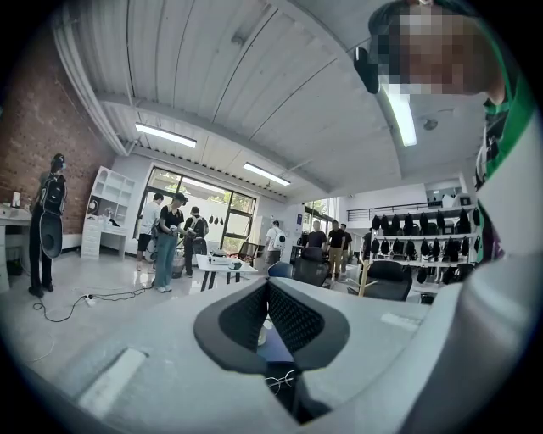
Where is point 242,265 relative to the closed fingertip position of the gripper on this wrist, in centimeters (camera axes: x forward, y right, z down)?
(149.2, -37.3, 60.9)

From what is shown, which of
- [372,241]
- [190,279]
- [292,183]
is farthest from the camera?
[292,183]

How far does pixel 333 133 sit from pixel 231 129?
1762 millimetres

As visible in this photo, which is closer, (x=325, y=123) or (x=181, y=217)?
(x=325, y=123)

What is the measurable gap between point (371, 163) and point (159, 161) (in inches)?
213.24

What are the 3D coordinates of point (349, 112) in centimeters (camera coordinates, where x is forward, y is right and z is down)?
(131.0, 109.6, -141.9)

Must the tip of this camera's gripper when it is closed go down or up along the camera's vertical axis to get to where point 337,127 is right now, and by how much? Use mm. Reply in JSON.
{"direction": "up", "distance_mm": 1422}

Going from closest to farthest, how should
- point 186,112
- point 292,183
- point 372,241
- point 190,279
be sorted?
point 186,112 → point 372,241 → point 190,279 → point 292,183

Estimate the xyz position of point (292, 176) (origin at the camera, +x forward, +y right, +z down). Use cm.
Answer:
(353.1, 63.0, -110.2)

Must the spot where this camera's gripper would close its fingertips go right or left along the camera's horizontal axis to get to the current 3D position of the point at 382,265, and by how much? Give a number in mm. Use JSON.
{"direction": "right", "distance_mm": 1129}

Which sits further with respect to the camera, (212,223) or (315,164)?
(212,223)

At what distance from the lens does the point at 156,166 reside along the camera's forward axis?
9.838 ft

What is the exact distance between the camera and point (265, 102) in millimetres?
1436

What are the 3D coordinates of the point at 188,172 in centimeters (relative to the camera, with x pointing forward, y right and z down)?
(347.3, -250.3, -132.7)

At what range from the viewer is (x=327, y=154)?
230.9cm

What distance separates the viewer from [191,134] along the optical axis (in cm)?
216.2

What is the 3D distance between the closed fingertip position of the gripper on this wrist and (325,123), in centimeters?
225.4

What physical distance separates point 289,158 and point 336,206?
3.942 metres

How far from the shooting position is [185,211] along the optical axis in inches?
140.48

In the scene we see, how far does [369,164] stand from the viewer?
222.8 centimetres

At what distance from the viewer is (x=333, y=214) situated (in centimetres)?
564.8

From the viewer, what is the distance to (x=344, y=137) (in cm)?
179.2

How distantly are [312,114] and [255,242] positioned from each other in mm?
3731

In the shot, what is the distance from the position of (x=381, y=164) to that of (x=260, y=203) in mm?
3872

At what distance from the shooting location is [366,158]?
208.8cm

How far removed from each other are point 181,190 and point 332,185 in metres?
4.568

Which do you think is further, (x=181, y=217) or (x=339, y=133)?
(x=181, y=217)
